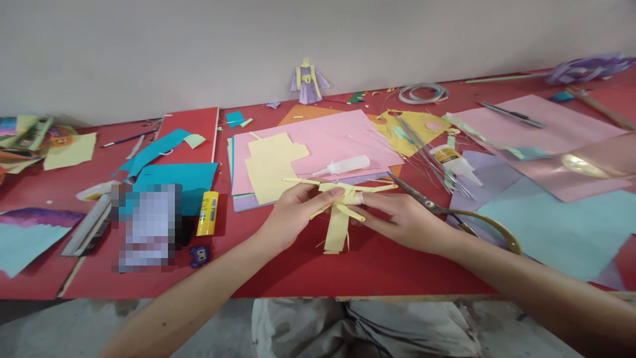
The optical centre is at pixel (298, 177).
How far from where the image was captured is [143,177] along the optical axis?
1.106 ft

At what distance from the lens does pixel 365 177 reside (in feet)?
0.930

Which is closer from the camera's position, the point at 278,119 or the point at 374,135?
the point at 374,135

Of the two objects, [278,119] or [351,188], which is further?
[278,119]

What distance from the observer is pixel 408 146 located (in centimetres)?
30.8

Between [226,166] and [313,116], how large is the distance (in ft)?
0.869

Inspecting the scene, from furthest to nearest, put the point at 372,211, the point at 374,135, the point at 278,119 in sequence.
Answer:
the point at 278,119, the point at 374,135, the point at 372,211

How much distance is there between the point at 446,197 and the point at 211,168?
442mm

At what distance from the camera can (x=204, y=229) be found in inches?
10.14

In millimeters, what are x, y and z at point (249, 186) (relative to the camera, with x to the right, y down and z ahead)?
(-95, 22, 300)

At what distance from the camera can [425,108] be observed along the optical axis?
1.180ft

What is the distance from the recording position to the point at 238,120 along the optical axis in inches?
16.37

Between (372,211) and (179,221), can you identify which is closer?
(372,211)

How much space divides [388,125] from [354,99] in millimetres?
138

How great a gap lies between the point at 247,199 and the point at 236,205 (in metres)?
0.025

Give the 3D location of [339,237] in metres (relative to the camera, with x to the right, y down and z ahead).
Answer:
(0.053, 0.104, 0.202)

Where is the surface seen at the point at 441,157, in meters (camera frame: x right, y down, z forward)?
(0.248, -0.047, 0.272)

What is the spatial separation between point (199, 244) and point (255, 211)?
11.4 cm

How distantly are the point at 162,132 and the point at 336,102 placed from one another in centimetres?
46.4

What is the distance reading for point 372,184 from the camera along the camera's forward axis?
28.0cm

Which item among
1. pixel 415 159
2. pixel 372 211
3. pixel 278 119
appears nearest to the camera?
pixel 372 211

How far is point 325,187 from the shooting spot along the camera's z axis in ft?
0.653

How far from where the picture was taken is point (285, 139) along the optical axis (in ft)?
1.151
